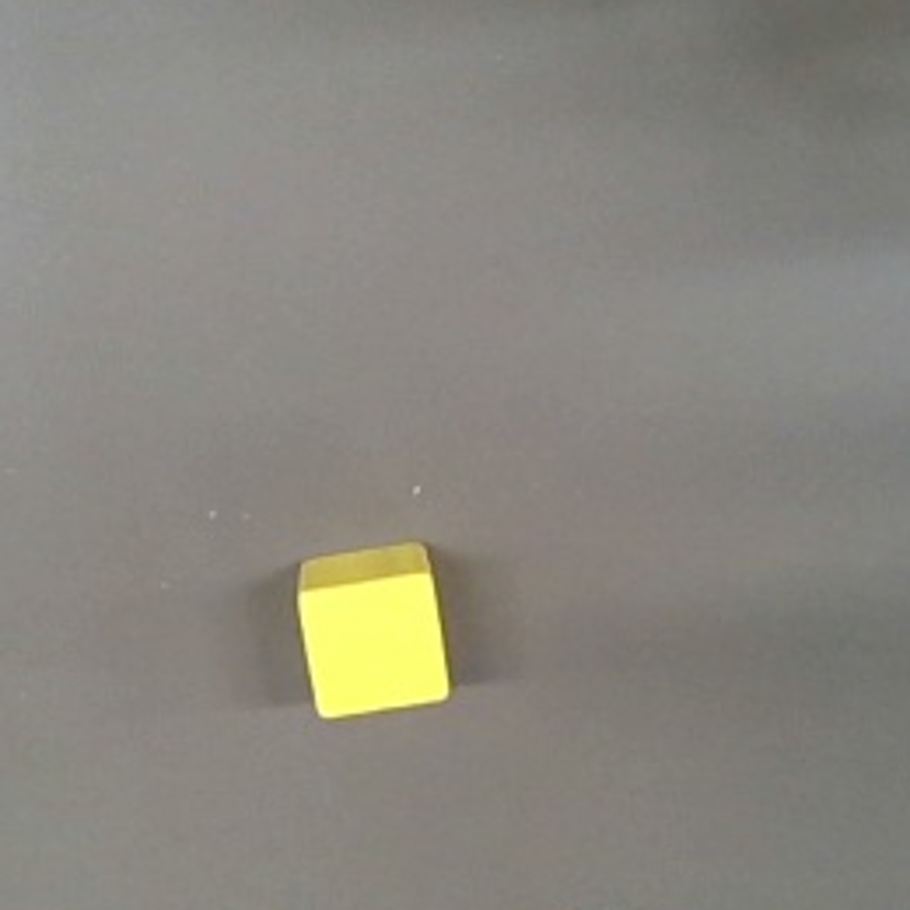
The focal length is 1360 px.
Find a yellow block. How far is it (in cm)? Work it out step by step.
Position in the image: (372, 631)
Opposite edges: (358, 550), (385, 712)
Size in the image = sqrt((385 - 358)^2 + (712 - 550)^2) = 164 px
Real size ≈ 6.2 cm
Distance from the camera = focal length * real size / size in the image = 1360 * 6.2 / 164 = 51.4 cm
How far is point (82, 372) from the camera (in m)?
0.526
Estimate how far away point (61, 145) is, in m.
0.511
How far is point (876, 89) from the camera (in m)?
0.493
